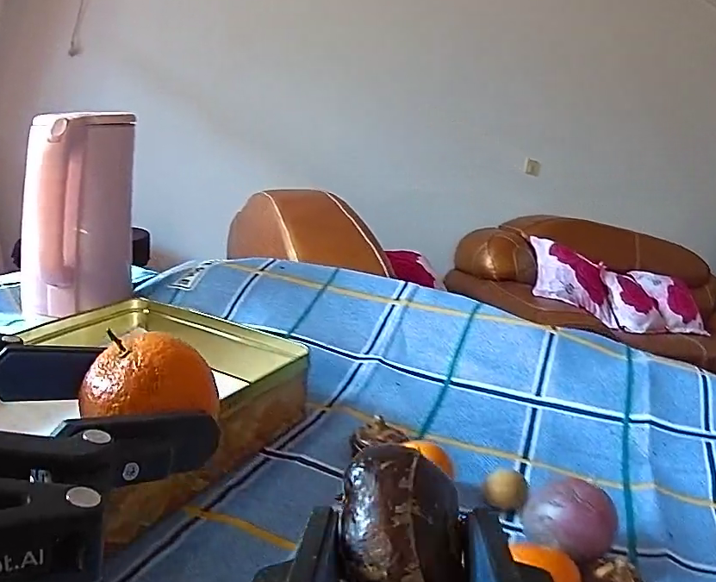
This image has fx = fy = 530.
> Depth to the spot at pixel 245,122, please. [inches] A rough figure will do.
The spot at pixel 245,122 sits about 98 inches away.
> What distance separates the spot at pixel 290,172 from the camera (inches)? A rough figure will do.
Its depth is about 103 inches.
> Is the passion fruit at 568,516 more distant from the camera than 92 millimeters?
Yes
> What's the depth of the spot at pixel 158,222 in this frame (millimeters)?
2513 millimeters, roughly.
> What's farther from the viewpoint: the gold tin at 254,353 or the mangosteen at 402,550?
The gold tin is further.
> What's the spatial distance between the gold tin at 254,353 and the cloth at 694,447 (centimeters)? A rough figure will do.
roughly 37 centimeters
